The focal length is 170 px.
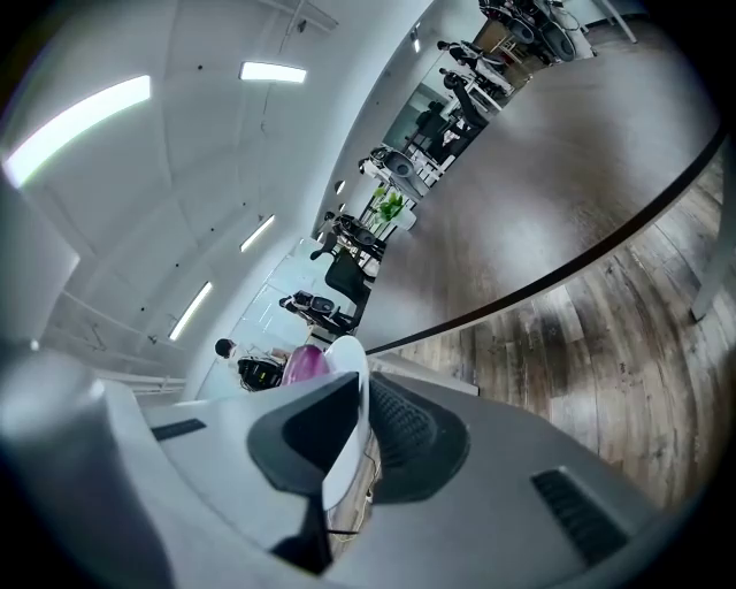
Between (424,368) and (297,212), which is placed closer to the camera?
(424,368)

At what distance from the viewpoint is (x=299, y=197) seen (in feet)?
14.506

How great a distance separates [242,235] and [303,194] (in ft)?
6.552

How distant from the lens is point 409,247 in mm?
663

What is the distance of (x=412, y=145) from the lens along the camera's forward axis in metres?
3.215

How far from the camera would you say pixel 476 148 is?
0.504 meters

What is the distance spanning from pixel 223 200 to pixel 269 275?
2.218 meters

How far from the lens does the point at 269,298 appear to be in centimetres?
424.4

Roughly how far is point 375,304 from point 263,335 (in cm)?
421.5

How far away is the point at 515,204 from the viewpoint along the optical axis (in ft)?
0.803

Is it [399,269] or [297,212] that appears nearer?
[399,269]

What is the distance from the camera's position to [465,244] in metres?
0.346

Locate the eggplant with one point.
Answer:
[304,367]

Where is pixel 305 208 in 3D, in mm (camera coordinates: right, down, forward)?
(-1852, -2433, 4774)

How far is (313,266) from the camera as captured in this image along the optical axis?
4998 mm

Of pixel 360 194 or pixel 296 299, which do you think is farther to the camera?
pixel 360 194

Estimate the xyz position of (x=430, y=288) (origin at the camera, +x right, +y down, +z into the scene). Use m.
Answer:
(0.148, -0.004, 0.392)

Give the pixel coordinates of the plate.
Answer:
(344, 469)

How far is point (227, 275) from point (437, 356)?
16.515ft
